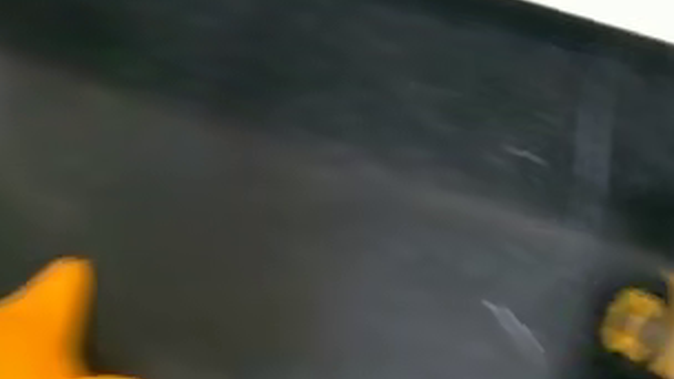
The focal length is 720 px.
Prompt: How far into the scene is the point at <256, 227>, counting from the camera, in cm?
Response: 27.0 centimetres

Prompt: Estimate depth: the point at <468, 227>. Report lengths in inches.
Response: 11.0 inches

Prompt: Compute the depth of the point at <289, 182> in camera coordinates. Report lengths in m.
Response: 0.278 metres

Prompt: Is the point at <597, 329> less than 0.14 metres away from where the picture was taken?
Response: nope

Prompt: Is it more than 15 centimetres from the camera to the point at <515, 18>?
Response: yep

